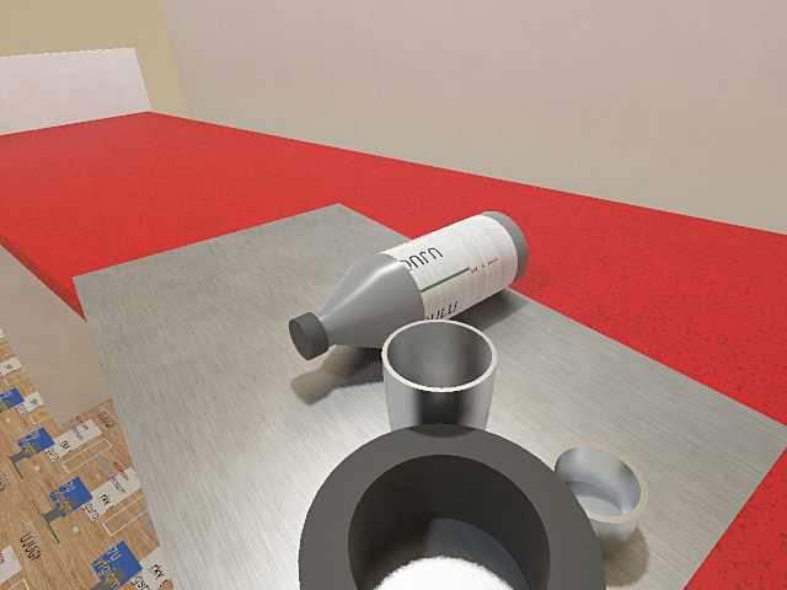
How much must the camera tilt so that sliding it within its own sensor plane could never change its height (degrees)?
Around 59°
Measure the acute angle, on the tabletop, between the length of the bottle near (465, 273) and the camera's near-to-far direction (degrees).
Around 51°
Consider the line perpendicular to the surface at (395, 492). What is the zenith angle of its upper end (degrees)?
Around 90°
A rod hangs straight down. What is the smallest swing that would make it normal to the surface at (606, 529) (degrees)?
Around 90°
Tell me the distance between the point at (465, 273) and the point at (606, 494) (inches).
Around 6.7 in
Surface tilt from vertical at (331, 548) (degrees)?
Around 90°
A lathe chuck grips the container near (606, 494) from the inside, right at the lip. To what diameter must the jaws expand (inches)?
Around 1.5 in
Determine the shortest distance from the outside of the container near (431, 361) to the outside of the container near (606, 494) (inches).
Around 1.4 in
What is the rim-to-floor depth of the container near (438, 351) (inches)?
Around 2.5 in
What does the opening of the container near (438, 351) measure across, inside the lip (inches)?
Around 2.1 in
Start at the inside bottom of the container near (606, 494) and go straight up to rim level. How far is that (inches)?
Around 1.0 in
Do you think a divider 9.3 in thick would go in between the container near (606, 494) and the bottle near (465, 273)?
No
